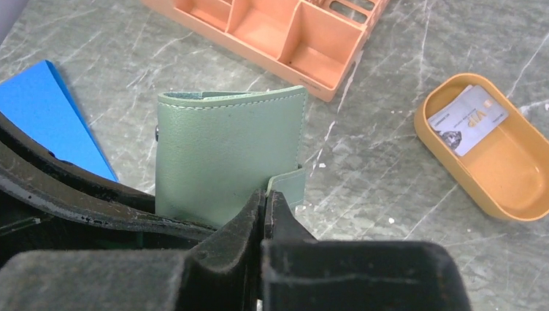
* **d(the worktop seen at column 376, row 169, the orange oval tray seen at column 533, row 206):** 194 mm
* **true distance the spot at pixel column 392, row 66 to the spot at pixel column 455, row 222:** 226 mm
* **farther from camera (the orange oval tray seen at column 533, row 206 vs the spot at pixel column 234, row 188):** the orange oval tray seen at column 533, row 206
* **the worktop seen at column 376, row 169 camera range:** 414 mm
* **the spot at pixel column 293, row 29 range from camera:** 396 mm
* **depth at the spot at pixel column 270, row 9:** 422 mm
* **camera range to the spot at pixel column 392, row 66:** 443 mm
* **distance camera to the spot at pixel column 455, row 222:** 394 mm
